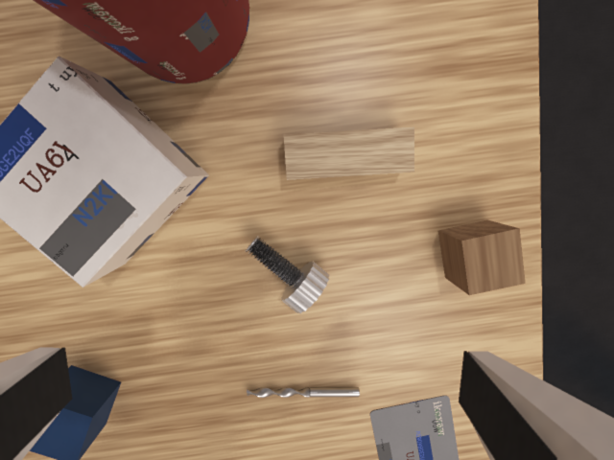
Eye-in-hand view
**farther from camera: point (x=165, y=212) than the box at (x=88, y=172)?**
yes

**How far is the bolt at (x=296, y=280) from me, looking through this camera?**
19.4 cm

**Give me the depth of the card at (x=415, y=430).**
23.4 cm

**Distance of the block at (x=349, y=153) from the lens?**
17.7 cm

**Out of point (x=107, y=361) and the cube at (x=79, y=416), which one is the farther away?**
point (x=107, y=361)

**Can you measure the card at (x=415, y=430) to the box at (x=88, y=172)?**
24.8 cm

